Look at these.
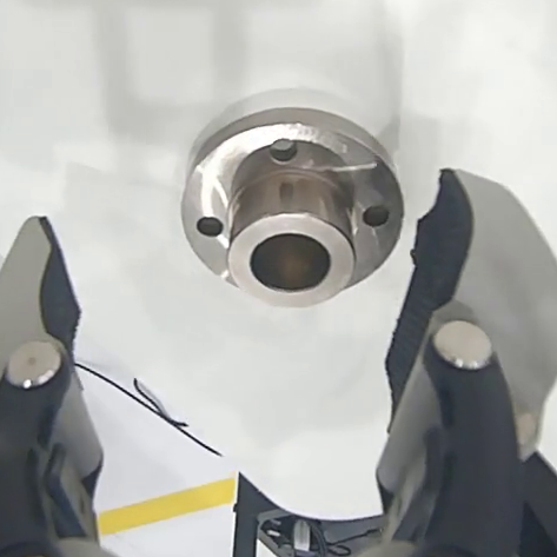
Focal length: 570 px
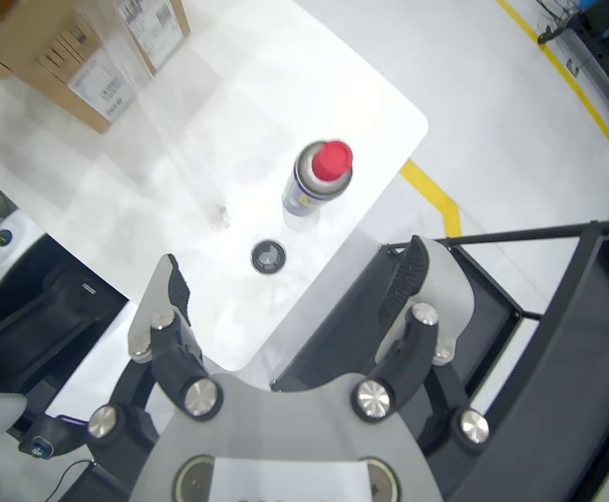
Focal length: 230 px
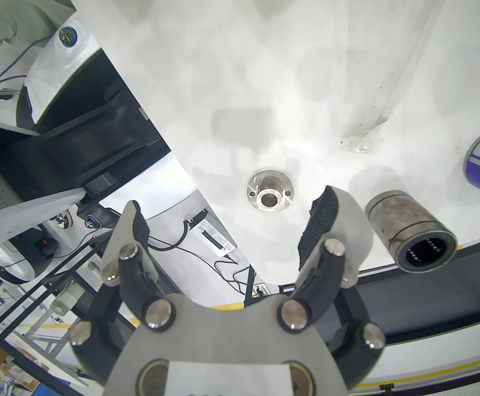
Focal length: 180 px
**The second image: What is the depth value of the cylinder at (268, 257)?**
around 0.377 m

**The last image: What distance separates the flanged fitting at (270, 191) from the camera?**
around 0.202 m

